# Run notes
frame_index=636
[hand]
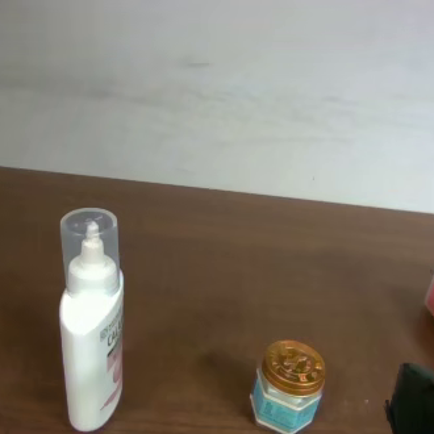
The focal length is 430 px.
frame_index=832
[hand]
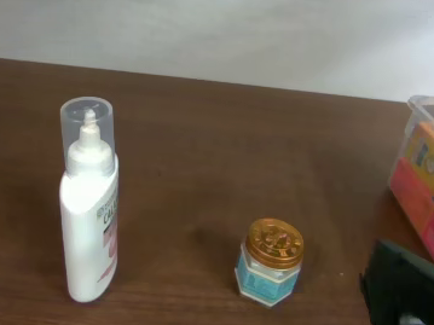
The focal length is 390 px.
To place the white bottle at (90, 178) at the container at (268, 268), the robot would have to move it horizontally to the right in the image.
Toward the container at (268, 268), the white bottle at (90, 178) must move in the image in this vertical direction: down.
